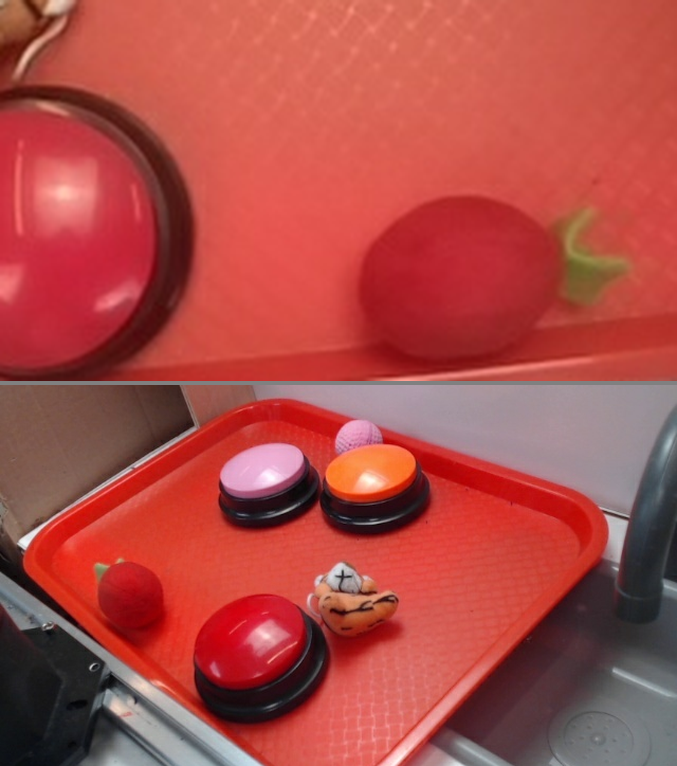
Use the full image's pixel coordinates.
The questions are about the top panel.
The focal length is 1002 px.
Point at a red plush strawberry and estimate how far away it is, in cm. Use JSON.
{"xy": [466, 276], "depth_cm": 26.0}
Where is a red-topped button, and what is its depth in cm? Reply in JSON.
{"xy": [41, 231], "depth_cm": 25.7}
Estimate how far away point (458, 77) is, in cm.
29.4
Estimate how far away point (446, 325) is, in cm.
26.3
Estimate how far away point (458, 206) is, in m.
0.271
